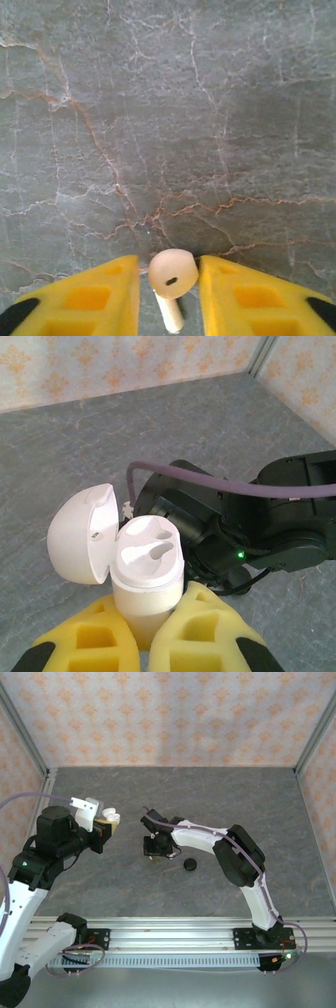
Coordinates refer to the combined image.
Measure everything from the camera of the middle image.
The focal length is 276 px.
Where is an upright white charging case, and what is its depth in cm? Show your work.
Pixel: (148, 574)
Edges: (65, 503), (175, 604)
Apparent size = √((175 - 65)² + (604 - 503)²) = 149 px
Real size ≈ 4.2 cm
Distance from the camera = focal length · real size / apparent size = 276 · 4.2 / 149 = 7.8 cm
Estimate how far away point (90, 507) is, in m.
0.077
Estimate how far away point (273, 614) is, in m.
0.421
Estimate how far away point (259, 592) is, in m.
0.438
